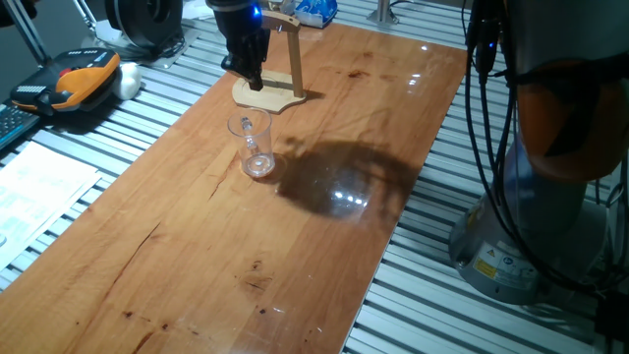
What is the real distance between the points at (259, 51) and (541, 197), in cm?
50.9
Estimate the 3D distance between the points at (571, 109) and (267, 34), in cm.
51.9
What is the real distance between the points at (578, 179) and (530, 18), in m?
0.184
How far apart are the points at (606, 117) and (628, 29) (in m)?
0.086
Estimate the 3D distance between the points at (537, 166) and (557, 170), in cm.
2.3
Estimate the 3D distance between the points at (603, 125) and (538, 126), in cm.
6.1
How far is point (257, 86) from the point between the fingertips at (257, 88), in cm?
1.8
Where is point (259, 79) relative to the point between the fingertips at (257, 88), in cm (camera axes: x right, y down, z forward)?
0.7, -1.3, -1.5
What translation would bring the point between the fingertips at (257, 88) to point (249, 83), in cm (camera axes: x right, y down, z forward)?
-1.1, -0.4, -2.5
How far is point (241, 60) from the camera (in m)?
0.787
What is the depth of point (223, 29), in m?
0.726
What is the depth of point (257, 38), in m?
0.770
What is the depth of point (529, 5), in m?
0.465
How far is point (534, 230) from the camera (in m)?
0.655
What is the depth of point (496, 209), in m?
0.686
